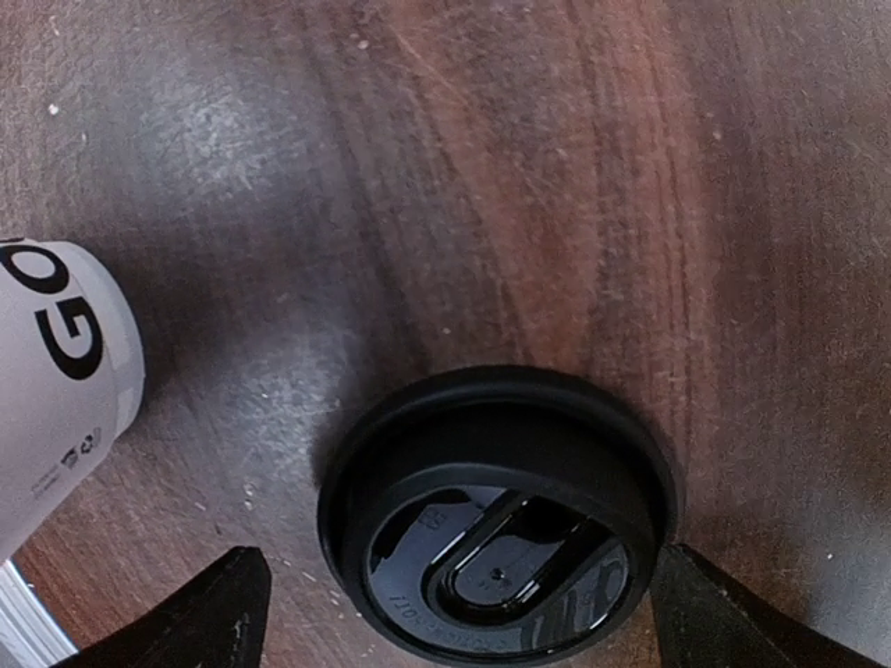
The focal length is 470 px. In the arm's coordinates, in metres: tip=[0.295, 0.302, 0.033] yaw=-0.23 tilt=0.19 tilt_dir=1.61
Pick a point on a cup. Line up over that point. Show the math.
Cup: at (73, 368)
Spot straight below the gripper: (461, 574)
Gap right in the image ~ -0.080 m
Gap up in the image ~ 0.050 m
Image right, in the arm's axes = (cos(yaw), sin(yaw)) = (cos(-0.23), sin(-0.23)) = (0.974, -0.228)
Image up, in the arm's axes = (-sin(yaw), cos(yaw)) = (0.228, 0.974)
Move = gap right * image right + gap up * image up = -0.080 * (0.974, -0.228) + 0.050 * (0.228, 0.974) = (-0.067, 0.067) m
New position = tip + move = (0.295, 0.302) + (-0.067, 0.067) = (0.228, 0.369) m
Distance to move = sqrt((-0.067)**2 + 0.067**2) = 0.095 m
Already lined up (within 0.02 m)? 0.095 >= 0.02, so no
